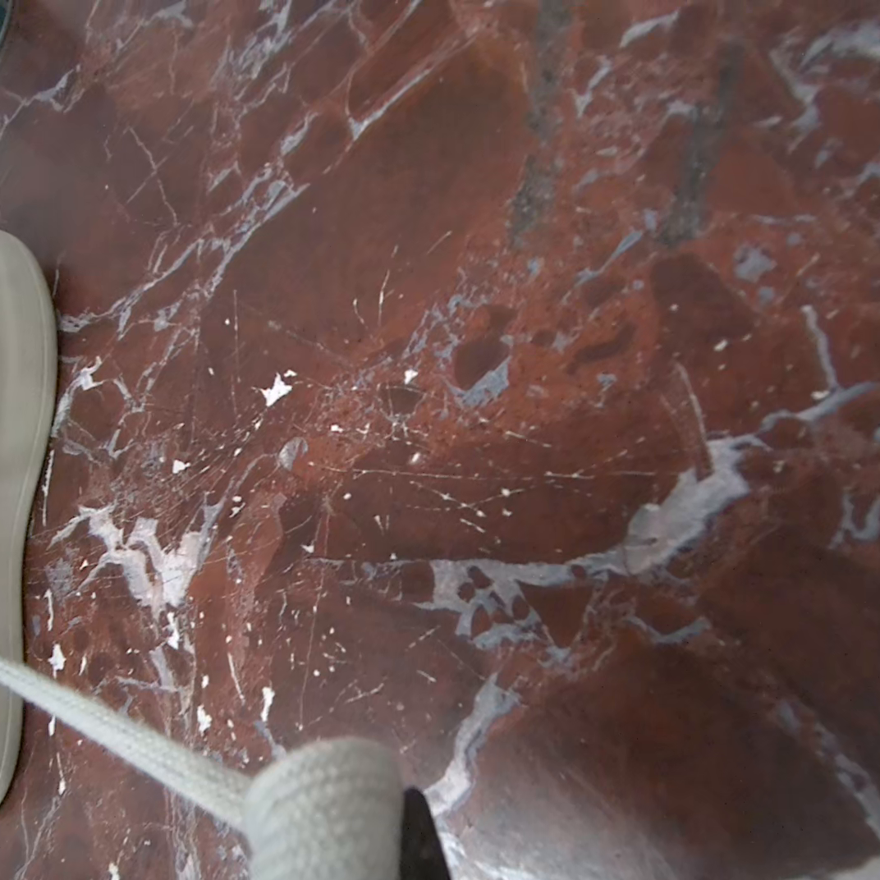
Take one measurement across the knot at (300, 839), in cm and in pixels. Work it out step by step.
Real span ≈ 2.2 cm
Edges: (247, 840), (400, 838)
Apparent span = √((400 − 247)² + (840 − 838)²) = 153 px
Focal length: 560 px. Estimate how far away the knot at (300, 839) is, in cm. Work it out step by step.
Distance from the camera = focal length × real span ÷ apparent span = 560 × 2.2 ÷ 153 = 8.1 cm
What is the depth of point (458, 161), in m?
0.178
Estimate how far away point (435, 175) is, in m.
0.181
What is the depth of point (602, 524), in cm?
14.6
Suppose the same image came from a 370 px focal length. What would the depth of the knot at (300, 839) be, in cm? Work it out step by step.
Distance from the camera = focal length × real span ÷ apparent span = 370 × 2.2 ÷ 153 = 5.3 cm
